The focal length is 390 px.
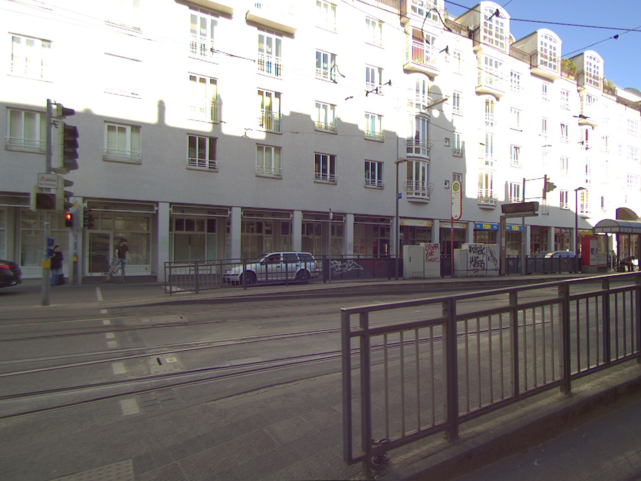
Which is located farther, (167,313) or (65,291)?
(65,291)

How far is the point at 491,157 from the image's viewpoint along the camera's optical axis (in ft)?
94.4

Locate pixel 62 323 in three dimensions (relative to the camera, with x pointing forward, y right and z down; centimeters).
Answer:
(808, -509, 159)

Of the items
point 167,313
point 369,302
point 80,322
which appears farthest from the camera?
point 369,302

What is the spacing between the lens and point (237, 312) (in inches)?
357

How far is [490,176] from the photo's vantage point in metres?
28.6

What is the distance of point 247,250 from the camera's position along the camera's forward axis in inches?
913

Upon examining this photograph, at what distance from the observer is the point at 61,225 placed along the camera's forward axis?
19.3m

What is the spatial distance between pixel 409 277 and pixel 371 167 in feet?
45.3

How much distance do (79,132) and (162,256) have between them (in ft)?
19.1

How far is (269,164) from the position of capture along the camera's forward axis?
67.5 ft

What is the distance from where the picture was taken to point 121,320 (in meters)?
8.37

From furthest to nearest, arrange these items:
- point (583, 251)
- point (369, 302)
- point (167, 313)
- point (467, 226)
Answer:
point (467, 226)
point (583, 251)
point (369, 302)
point (167, 313)

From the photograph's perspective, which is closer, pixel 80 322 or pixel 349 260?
pixel 80 322

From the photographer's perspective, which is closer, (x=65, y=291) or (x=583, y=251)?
(x=65, y=291)

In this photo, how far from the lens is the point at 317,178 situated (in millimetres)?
21759

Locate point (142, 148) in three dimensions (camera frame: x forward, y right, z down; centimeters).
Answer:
(1771, -776, -386)

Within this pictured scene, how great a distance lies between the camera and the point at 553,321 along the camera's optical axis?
3353 millimetres

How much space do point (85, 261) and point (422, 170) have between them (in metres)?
19.4

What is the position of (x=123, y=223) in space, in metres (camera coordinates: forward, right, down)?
(20.19, -9.77, -0.81)

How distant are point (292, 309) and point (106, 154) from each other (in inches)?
492

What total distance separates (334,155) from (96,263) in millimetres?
13225

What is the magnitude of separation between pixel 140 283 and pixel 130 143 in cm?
596
